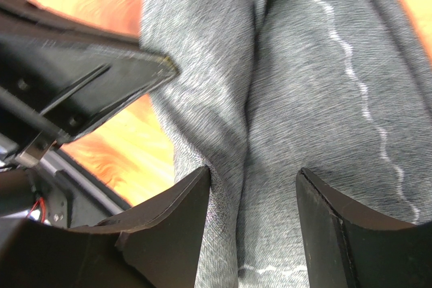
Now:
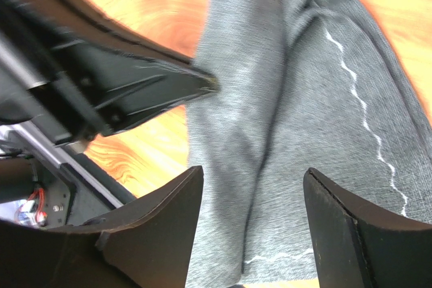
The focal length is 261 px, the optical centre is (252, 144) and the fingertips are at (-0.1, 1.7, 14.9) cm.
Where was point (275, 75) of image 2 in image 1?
[242, 43]
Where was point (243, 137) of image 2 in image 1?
[220, 123]
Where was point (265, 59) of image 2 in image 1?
[226, 24]
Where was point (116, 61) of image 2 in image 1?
[49, 55]
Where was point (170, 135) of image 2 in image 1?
[149, 130]
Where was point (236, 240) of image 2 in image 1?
[229, 245]
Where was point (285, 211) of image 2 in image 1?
[275, 218]
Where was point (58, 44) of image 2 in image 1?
out of view
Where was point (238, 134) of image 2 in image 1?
[214, 120]
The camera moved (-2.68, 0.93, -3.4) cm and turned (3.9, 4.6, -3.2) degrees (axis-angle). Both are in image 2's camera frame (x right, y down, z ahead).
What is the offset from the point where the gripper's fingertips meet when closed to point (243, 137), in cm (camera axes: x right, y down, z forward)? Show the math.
Match in image 1: (220, 123)
Lens distortion: small
With the camera's turn undone = (220, 123) rotated by (-3.9, -4.6, 3.2) degrees = (199, 138)
Disparity in x = 199 - 243 = -44 px
Pixels from centre = 199 - 252 = -53 px
Depth = (focal length * move right - pixels from centre * move ahead) / disparity = (261 * (-2.68) - (-53) * (-3.4)) / (-44) = (-699.48 - 180.2) / (-44) = -879.68 / (-44) = 20.0 cm
Right of the camera = (x - centre x) * depth / focal length = (243 - 252) * 20.0 / 261 = -0.7 cm
Down from the camera = (y - centre y) * depth / focal length = (137 - 144) * 20.0 / 261 = -0.5 cm
Offset = (right, down, depth) - fingertips = (-0.7, -0.5, 20.0) - (-0.1, 1.7, 14.9) = (-0.6, -2.2, 5.1) cm
Between the fingers? no
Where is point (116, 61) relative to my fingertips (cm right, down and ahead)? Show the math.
Match in image 1: (49, 55)
Lens distortion: small
With the camera's turn undone = (49, 55) rotated by (-3.9, -4.6, 3.2) degrees = (24, 57)
Disparity in x = 24 - 116 = -92 px
Pixels from centre = 24 - 252 = -228 px
Depth = (focal length * move right - pixels from centre * move ahead) / disparity = (261 * (-2.68) - (-228) * (-3.4)) / (-92) = (-699.48 - 775.2) / (-92) = -1474.68 / (-92) = 16.0 cm
Right of the camera: about -8.5 cm
Down from the camera: about -5.1 cm
Offset = (right, down, depth) - fingertips = (-8.5, -5.1, 16.0) - (-0.1, 1.7, 14.9) = (-8.4, -6.8, 1.1) cm
Between the fingers? no
